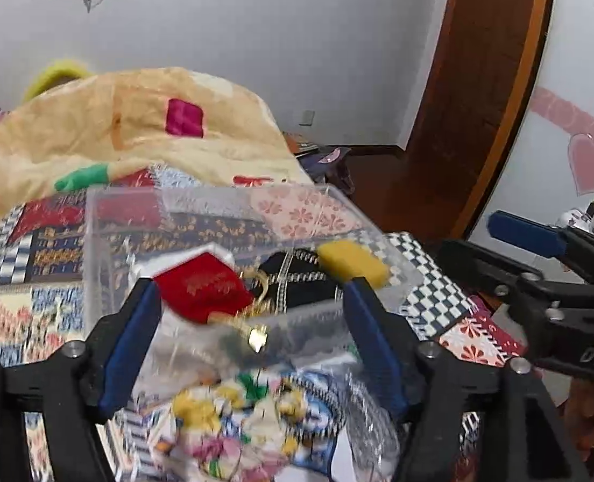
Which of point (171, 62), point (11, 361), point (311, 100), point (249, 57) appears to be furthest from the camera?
point (311, 100)

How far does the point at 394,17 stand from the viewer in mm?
1608

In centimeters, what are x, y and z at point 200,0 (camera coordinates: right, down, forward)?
(-39.0, -102.8, 110.2)

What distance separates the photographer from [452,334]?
13.14 inches

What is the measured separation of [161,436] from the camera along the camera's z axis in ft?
0.586

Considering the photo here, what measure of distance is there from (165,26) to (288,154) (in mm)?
944

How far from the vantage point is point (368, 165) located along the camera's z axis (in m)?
2.163

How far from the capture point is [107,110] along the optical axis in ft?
1.766

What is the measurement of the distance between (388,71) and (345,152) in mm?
808

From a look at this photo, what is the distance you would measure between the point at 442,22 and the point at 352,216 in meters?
2.170

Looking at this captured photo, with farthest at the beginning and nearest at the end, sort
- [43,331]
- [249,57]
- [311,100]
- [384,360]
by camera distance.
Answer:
[311,100] → [249,57] → [43,331] → [384,360]

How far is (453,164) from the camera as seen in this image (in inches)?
75.74

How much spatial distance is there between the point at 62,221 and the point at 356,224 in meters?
0.325

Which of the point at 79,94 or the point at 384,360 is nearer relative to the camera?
the point at 384,360

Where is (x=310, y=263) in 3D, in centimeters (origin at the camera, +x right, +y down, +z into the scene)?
(1.3, 2.1, 31.8)

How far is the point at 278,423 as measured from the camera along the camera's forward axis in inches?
7.54

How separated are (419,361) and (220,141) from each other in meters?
0.653

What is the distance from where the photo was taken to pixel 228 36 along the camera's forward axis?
1275mm

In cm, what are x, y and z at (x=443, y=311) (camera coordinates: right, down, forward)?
(17.5, 8.8, 36.2)

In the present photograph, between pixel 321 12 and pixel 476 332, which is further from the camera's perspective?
pixel 321 12

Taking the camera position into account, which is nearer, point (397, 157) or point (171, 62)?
point (171, 62)

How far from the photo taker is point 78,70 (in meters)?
1.012

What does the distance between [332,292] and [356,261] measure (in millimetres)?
35
